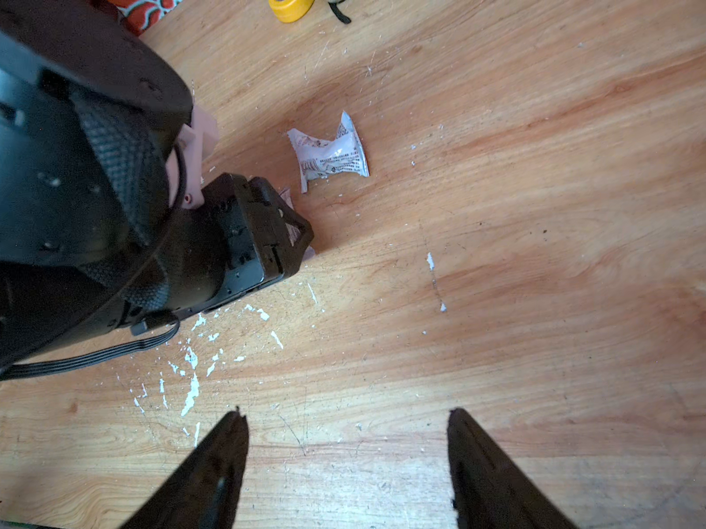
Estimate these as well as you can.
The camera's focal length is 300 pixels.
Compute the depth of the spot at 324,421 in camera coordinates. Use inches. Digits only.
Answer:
9.2
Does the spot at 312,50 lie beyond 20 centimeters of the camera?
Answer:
yes
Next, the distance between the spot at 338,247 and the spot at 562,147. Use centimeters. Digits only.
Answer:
17.9
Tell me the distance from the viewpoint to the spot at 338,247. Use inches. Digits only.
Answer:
10.3
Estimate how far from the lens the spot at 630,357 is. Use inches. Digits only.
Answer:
6.8
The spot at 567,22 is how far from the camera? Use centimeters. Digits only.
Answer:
22.6
